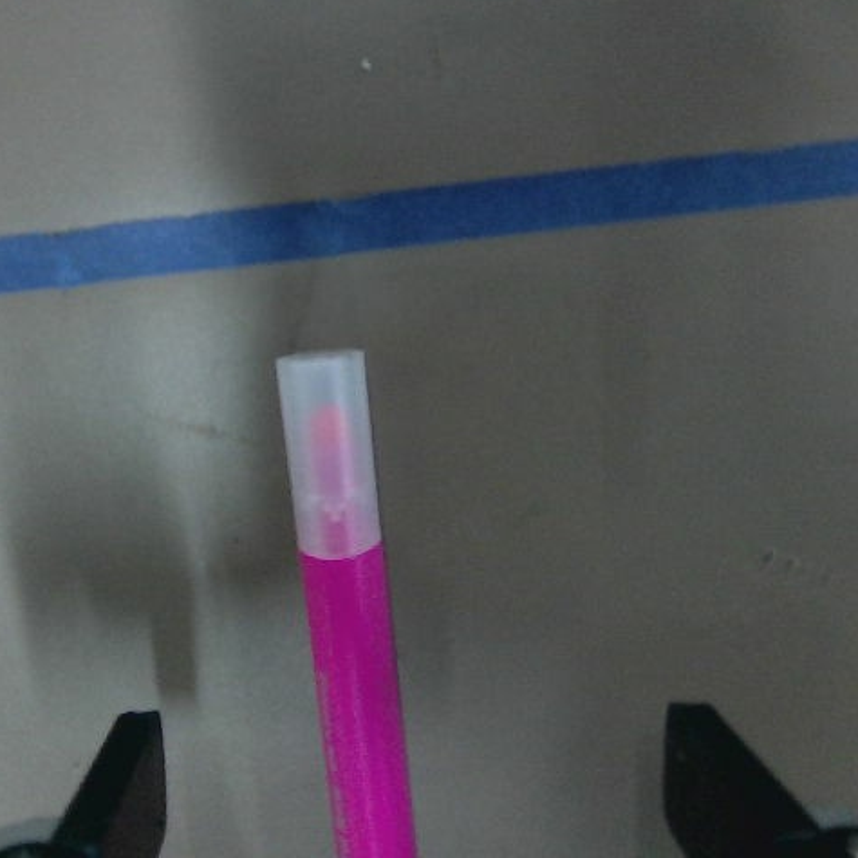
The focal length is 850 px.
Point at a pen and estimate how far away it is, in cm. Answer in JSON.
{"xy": [322, 383], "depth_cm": 14.7}
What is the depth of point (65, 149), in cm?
14.6
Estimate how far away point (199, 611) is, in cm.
16.9
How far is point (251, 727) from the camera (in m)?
0.174
